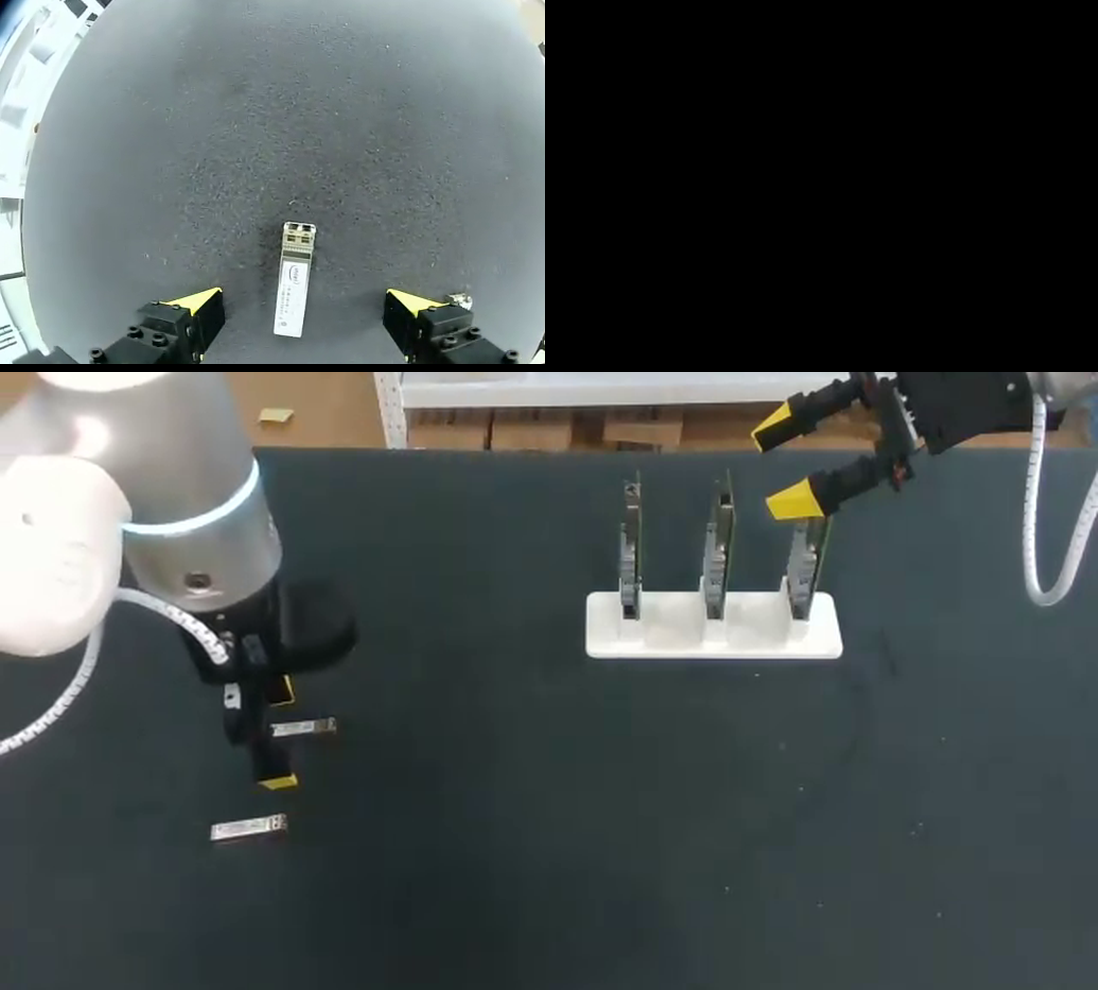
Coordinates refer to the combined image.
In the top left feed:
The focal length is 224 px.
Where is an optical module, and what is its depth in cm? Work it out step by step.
Location: (294, 278)
Edges: (279, 278), (309, 280)
Size in the image = sqrt((309 - 279)^2 + (280 - 278)^2) = 30 px
Actual size ≈ 1.3 cm
Distance from the camera = focal length * actual size / size in the image = 224 * 1.3 / 30 = 9.7 cm
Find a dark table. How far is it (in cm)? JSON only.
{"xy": [271, 110], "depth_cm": 10.6}
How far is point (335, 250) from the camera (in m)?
0.102
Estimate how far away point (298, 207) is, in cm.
10.3
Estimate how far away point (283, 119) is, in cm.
10.6
